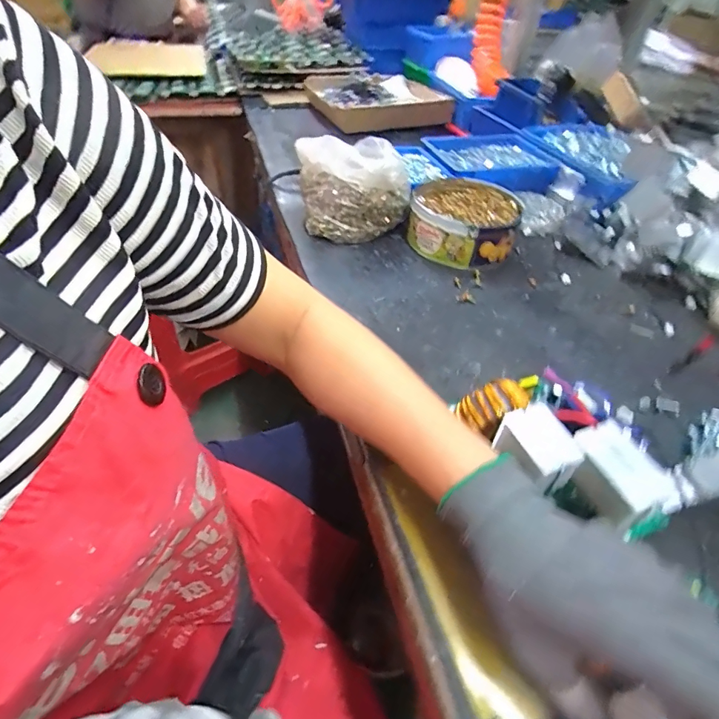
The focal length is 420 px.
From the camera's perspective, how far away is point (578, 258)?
58.7 centimetres

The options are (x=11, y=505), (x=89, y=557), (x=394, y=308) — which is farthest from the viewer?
(x=394, y=308)

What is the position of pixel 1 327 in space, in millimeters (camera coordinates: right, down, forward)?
(-149, -13, 175)

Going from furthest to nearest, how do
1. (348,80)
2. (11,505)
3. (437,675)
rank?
(348,80), (437,675), (11,505)

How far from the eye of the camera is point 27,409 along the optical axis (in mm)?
188

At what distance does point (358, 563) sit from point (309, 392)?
55.4 centimetres

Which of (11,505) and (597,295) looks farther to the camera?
(597,295)

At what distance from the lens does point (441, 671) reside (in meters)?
0.250

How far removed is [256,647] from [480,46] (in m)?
1.258

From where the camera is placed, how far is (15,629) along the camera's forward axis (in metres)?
0.174

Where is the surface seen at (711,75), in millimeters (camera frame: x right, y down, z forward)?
(1260, -1016, 1504)

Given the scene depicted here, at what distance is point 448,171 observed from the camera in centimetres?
64.6

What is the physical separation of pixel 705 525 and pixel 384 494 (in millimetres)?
255

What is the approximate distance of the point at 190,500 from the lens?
26.6 centimetres

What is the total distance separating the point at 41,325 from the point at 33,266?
26 mm

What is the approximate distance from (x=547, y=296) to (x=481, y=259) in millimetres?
95

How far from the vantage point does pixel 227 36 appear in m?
1.315

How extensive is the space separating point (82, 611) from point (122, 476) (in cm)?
6.1

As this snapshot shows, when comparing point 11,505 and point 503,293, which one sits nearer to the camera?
point 11,505

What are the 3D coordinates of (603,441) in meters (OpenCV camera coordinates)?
(0.161, 0.054, 0.278)

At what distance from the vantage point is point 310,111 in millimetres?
1015

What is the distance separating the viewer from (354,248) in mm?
595

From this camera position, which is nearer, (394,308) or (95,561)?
(95,561)
